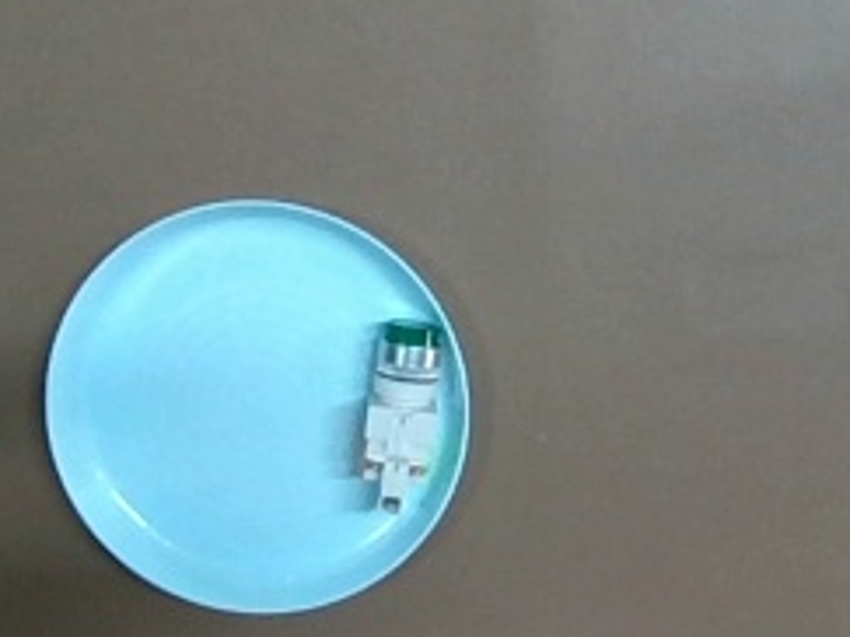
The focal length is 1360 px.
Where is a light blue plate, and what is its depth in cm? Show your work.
Pixel: (218, 341)
Opposite edges: (47, 406), (466, 406)
Size in the image = 466 − 47 = 419 px
Actual size ≈ 18.5 cm
Depth = focal length × actual size / size in the image = 1360 × 18.5 / 419 = 60.0 cm
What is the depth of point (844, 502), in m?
0.62
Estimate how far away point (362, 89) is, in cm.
58.2
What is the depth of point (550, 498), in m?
0.62
